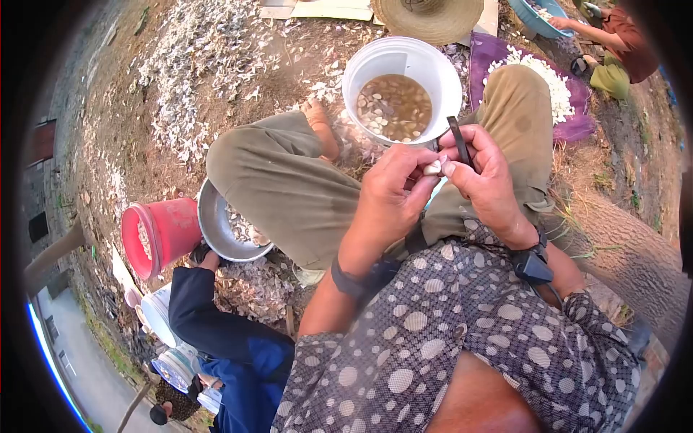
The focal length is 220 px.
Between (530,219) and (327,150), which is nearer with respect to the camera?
(530,219)

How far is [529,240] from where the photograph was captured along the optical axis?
0.23 m

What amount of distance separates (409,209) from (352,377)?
19.8 cm

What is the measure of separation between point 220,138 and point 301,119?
0.31 metres

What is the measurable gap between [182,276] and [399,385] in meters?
0.81

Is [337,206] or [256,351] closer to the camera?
[337,206]

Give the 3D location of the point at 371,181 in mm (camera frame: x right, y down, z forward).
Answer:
(14, -46, 245)

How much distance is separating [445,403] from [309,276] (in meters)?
0.32

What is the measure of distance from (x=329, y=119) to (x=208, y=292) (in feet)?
2.59

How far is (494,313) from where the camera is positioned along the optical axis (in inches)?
7.59

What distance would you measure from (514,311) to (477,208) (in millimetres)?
125

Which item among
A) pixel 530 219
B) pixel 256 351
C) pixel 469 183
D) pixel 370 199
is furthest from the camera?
pixel 256 351

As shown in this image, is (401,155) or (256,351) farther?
(256,351)

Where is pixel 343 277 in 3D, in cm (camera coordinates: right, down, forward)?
(-2.0, 7.3, 29.1)

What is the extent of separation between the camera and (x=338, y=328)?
1.022 feet

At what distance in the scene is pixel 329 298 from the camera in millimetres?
313

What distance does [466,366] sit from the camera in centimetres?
15.0

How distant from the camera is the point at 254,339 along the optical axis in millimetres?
633

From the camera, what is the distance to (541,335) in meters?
0.14

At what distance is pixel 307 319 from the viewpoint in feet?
1.10

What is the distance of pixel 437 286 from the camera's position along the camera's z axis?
253mm

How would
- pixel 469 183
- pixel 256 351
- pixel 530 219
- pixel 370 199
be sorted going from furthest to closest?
pixel 256 351 > pixel 530 219 > pixel 370 199 > pixel 469 183

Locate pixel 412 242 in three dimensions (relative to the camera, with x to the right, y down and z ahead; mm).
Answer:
(83, 30, 342)
